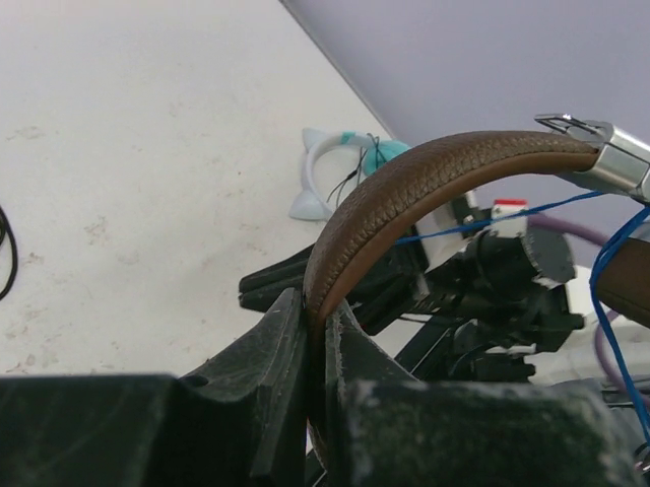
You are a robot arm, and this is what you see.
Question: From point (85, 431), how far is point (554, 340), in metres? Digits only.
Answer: 0.40

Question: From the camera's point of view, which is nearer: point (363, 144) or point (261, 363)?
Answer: point (261, 363)

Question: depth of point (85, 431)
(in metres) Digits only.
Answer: 0.03

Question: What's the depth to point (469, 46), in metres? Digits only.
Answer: 0.70

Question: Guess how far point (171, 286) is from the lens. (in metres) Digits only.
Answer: 0.51

